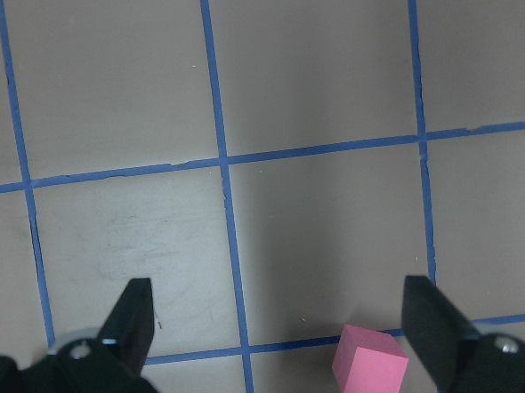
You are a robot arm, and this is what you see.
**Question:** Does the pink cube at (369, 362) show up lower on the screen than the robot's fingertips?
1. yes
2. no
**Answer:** 1.

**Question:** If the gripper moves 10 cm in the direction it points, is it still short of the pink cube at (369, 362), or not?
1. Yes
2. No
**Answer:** 1.

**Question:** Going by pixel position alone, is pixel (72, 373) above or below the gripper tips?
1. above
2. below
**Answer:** 2.

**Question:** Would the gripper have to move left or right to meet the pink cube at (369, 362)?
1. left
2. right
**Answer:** 2.

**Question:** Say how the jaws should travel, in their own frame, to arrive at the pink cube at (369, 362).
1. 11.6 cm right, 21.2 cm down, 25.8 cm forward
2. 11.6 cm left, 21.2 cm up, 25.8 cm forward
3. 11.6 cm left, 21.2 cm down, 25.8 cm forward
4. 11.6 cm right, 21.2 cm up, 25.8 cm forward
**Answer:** 1.

